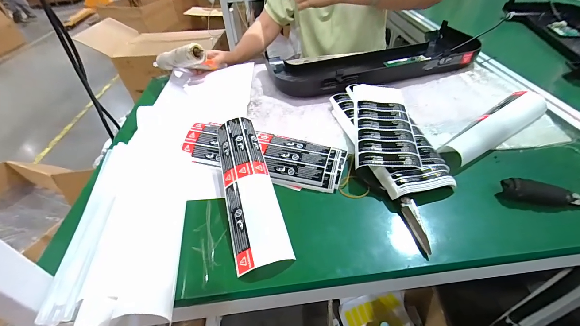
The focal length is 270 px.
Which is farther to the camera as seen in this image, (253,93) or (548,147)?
(253,93)

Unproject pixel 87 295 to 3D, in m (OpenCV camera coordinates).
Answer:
(-0.198, 0.130, 0.267)

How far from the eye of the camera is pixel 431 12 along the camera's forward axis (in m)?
1.962

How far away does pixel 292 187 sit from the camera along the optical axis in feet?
1.321

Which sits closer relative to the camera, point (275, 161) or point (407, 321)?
point (275, 161)

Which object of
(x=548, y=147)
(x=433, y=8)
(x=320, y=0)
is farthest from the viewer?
(x=433, y=8)

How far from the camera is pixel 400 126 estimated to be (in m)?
0.434

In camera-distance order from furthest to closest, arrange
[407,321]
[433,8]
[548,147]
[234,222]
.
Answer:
[433,8]
[407,321]
[548,147]
[234,222]

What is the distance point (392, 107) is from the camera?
475 mm

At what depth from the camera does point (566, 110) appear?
478 millimetres

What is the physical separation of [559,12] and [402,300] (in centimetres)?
104.0

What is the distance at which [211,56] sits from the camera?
0.711 meters

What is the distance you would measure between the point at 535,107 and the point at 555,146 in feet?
0.304

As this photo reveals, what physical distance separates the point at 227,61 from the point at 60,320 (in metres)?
0.641

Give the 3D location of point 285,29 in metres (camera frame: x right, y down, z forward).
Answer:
(-0.036, -1.040, 2.135)

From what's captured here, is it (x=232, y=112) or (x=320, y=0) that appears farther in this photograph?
(x=320, y=0)

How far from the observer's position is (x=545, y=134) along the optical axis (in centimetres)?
44.7

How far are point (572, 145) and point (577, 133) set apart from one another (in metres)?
0.032

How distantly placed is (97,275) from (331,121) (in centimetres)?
40.0

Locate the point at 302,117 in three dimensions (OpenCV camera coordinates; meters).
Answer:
(0.024, -0.085, 0.513)

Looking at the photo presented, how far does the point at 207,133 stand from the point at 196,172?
2.72 inches

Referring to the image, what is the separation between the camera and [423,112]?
509 mm

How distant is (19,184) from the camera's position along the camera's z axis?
1501mm
